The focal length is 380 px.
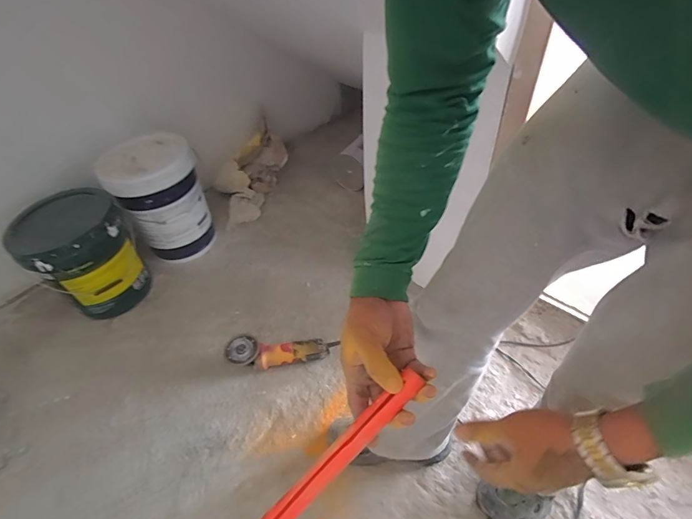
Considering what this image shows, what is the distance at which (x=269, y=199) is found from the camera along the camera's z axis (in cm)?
165.8

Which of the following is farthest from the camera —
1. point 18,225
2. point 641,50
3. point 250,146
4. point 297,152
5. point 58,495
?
point 297,152

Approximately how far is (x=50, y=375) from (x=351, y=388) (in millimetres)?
1140

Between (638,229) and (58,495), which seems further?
(58,495)

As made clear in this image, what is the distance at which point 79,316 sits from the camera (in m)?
1.248

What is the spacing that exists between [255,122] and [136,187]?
656 millimetres

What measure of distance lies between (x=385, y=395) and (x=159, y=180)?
42.45 inches

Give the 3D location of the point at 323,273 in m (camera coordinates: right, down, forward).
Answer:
(-0.080, 0.051, 1.347)

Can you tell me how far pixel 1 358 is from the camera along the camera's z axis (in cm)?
114.3

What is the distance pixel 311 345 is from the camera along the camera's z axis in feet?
3.483

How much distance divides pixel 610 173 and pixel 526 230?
0.102m

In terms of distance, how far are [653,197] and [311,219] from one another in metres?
1.196

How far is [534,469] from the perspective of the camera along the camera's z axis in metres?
0.354

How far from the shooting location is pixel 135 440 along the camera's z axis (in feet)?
3.139

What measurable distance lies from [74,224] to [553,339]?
1.483 metres

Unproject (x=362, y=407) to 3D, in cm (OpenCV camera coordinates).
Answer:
(1.7, 16.1, 41.3)

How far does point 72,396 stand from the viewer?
41.54 inches

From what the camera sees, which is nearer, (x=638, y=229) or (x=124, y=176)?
(x=638, y=229)

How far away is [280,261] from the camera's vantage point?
1.395m

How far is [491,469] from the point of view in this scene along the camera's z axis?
0.407 metres

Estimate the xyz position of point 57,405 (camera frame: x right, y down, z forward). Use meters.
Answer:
(-0.821, 0.415, 1.037)

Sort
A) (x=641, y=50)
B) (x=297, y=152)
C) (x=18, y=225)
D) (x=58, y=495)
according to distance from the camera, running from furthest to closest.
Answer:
(x=297, y=152), (x=18, y=225), (x=58, y=495), (x=641, y=50)

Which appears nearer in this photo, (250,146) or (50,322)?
(50,322)
